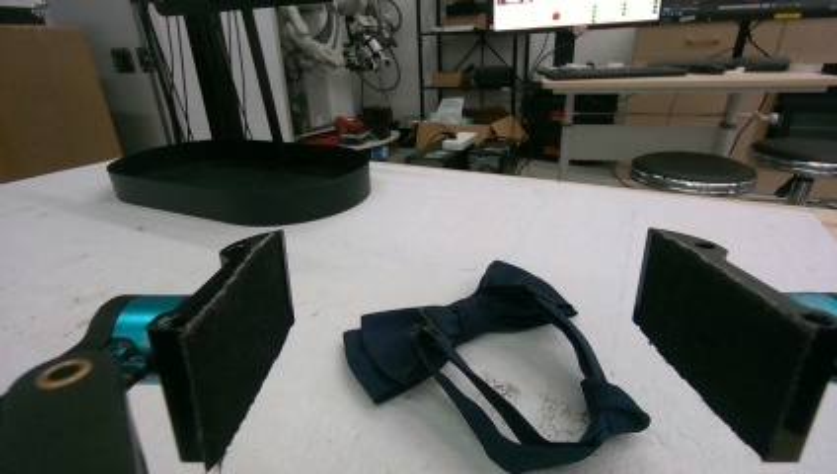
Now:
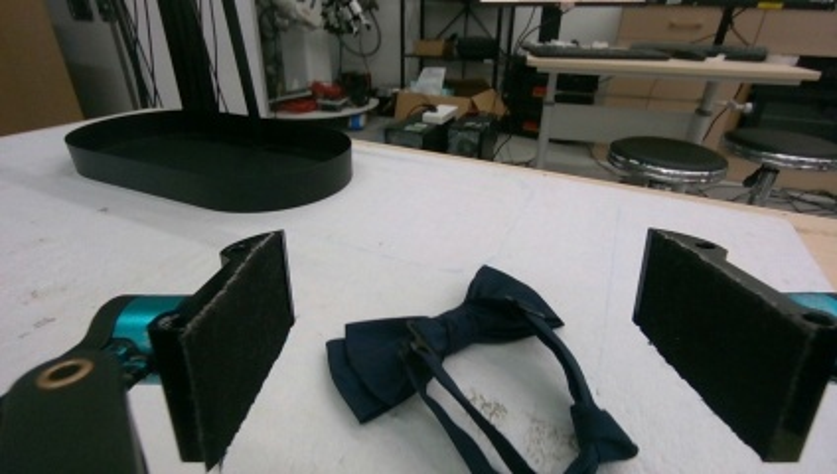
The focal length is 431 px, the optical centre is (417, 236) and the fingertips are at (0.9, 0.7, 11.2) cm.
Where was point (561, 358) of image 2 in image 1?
[572, 338]
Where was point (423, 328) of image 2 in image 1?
[435, 315]
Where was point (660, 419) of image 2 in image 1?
[676, 398]
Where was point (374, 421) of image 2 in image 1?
[388, 402]
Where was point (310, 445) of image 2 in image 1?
[327, 424]
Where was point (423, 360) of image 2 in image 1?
[435, 341]
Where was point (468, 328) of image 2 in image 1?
[481, 316]
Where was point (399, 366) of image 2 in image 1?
[412, 349]
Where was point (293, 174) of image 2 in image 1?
[312, 189]
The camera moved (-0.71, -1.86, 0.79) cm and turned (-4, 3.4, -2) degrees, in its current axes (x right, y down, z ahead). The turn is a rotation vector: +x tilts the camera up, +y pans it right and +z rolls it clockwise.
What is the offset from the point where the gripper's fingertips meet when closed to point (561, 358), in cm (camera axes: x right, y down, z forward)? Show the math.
In image 1: (572, 338)
Lens distortion: small
Without the rotation = (572, 338) rotated by (4, -3.4, 2) degrees = (539, 310)
Disparity in y = 310 - 358 = -48 px
Pixels from centre = 310 - 236 = 74 px
Depth = (focal length · move down - pixels from centre · move ahead) / disparity = (431 · (-1.86) - 74 · 0.79) / (-48) = (-801.66 - 58.46) / (-48) = -860.12 / (-48) = 17.9 cm
Right of the camera = (x - centre x) · depth / focal length = (561 - 417) · 17.9 / 431 = 6.0 cm
Down from the camera = (y - centre y) · depth / focal length = (358 - 236) · 17.9 / 431 = 5.1 cm
From the fingertips = (right, down, depth) - fingertips = (6.0, 5.1, 17.9) - (0.9, 0.7, 11.2) = (5.1, 4.4, 6.7) cm
Between the fingers? no
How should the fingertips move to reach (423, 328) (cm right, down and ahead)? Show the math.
In image 1: (435, 315)
Lens distortion: small
Without the rotation = (435, 315) rotated by (4, -3.4, 2) degrees = (407, 284)
Disparity in y = 284 - 328 = -44 px
Pixels from centre = 284 - 236 = 48 px
Depth = (focal length · move down - pixels from centre · move ahead) / disparity = (431 · (-1.86) - 48 · 0.79) / (-44) = (-801.66 - 37.92) / (-44) = -839.58 / (-44) = 19.1 cm
Right of the camera = (x - centre x) · depth / focal length = (423 - 417) · 19.1 / 431 = 0.3 cm
Down from the camera = (y - centre y) · depth / focal length = (328 - 236) · 19.1 / 431 = 4.1 cm
From the fingertips = (right, down, depth) - fingertips = (0.3, 4.1, 19.1) - (0.9, 0.7, 11.2) = (-0.6, 3.4, 7.9) cm
Between the fingers? no
